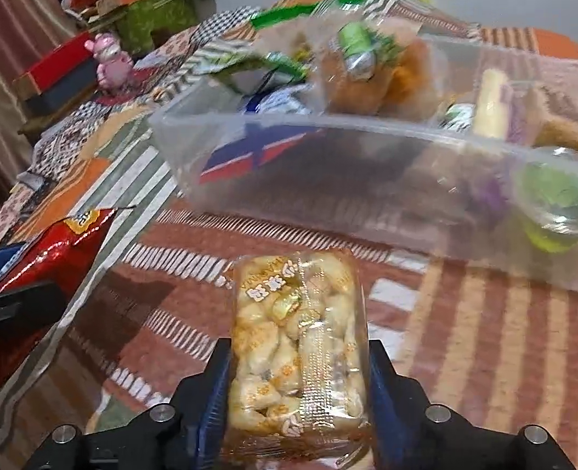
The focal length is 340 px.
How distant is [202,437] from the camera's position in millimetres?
67

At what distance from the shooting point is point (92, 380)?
0.492 feet

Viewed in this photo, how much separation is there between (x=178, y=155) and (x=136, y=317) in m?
0.094

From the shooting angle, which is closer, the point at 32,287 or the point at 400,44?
the point at 32,287

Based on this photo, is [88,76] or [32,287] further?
[88,76]

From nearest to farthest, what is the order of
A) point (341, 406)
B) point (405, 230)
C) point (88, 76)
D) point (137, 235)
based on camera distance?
1. point (341, 406)
2. point (405, 230)
3. point (137, 235)
4. point (88, 76)

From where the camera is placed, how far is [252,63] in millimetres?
176

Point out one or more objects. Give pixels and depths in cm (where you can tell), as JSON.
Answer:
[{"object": "red snack packet", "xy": [62, 257], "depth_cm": 11.6}, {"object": "clear bin", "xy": [416, 189]}, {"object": "clear puffed-snack pack", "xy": [299, 353]}]

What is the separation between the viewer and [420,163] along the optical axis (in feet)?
0.403

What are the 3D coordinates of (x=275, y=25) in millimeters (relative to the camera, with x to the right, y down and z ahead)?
(-10, -148, 206)

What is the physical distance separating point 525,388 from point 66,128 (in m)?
0.993

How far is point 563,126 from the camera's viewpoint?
0.431 ft

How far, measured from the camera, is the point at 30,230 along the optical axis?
12.67 inches

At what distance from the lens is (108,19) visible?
1.175 meters

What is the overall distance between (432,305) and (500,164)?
6.7cm

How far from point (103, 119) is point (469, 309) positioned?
2.749ft

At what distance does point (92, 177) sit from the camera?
0.343m

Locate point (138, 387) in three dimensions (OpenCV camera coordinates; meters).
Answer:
(-0.072, 0.070, 0.137)
